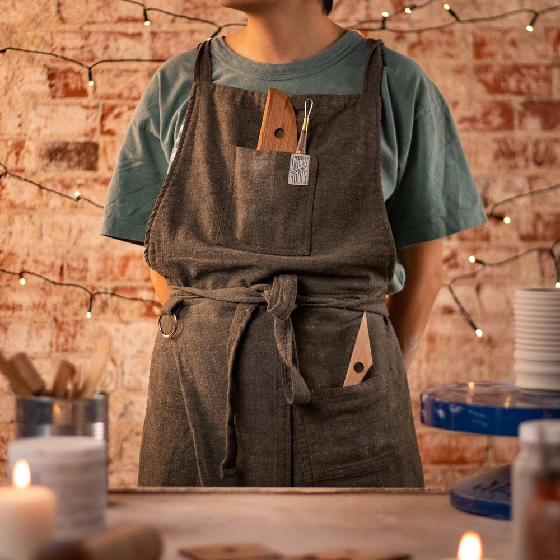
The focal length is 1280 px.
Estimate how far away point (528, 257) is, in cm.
260.3
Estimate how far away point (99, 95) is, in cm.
263.9
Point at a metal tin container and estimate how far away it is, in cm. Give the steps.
Position in the image: (61, 416)
Edges: (15, 417), (106, 416)
Span in the image = √((106 - 15)² + (417 - 416)²) = 91 px
True span ≈ 9.7 cm
Distance from the camera = focal length × true span / span in the image = 1280 × 9.7 / 91 = 136.4 cm
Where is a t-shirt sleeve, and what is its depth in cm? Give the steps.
Position in the image: (147, 151)
Edges: (117, 238), (181, 54)
Span in the image = √((181 - 117)² + (238 - 54)²) = 195 px
True span ≈ 30.8 cm
Distance from the camera = focal length × true span / span in the image = 1280 × 30.8 / 195 = 202.2 cm
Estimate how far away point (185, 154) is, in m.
1.909
